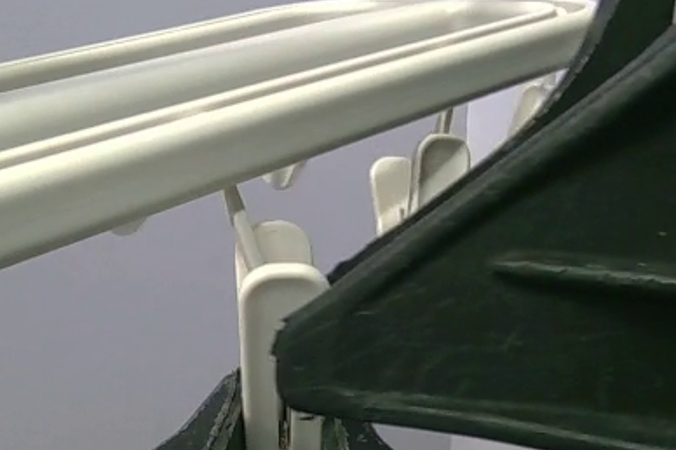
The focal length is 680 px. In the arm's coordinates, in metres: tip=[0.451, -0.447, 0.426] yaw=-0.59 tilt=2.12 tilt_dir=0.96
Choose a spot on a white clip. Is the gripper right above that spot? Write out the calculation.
White clip: pixel (279, 281)
Where the gripper would land: (291, 394)
Gap right in the picture ≈ 0.001 m
Gap up in the picture ≈ -0.033 m (measured in the arm's xy plane; from this camera angle, the point appears above the landing spot)
Picture right, in the arm's axes = (cos(yaw), sin(yaw)) = (cos(-0.59), sin(-0.59)) = (0.831, -0.556)
Picture up, in the arm's axes = (-sin(yaw), cos(yaw)) = (0.556, 0.831)
Move = gap right × picture right + gap up × picture up = 0.001 × (0.831, -0.556) + (-0.033) × (0.556, 0.831) = (-0.018, -0.028) m
New position = tip + move = (0.451, -0.447) + (-0.018, -0.028) = (0.433, -0.475) m
Distance to move = √((-0.018)² + (-0.028)²) = 0.033 m
Lined up (within 0.02 m)? 0.033 ≥ 0.02, so no
